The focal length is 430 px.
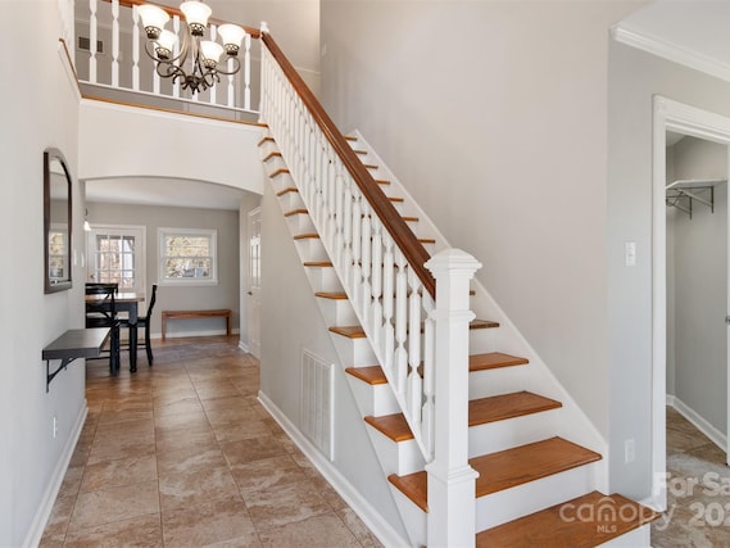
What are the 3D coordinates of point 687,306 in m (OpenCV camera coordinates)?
(2.69, 0.27, 3.53)

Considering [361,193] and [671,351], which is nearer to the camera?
[361,193]

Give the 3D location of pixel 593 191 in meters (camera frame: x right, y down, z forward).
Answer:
(1.11, -0.40, 2.06)

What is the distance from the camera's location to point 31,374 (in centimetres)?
197

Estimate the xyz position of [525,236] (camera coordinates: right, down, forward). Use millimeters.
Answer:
(921, -213, 2450)

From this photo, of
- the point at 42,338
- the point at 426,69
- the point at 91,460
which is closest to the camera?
the point at 42,338

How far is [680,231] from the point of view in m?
3.61

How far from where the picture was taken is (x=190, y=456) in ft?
9.46

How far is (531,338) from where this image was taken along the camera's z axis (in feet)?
7.94

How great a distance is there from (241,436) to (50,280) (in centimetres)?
165

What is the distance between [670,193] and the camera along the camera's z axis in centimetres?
353

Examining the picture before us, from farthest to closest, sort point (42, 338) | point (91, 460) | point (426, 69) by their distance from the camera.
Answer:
1. point (426, 69)
2. point (91, 460)
3. point (42, 338)

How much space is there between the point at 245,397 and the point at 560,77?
366 centimetres

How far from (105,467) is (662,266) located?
341 centimetres

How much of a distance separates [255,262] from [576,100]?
4.83 metres

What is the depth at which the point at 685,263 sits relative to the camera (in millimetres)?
3566

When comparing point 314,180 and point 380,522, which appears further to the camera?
point 314,180

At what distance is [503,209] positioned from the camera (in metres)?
2.60

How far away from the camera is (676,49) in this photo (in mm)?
2149

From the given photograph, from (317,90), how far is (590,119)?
5866 millimetres

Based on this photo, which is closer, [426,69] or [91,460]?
[91,460]

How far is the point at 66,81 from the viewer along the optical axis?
277 centimetres

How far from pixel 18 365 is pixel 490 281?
2.40 meters
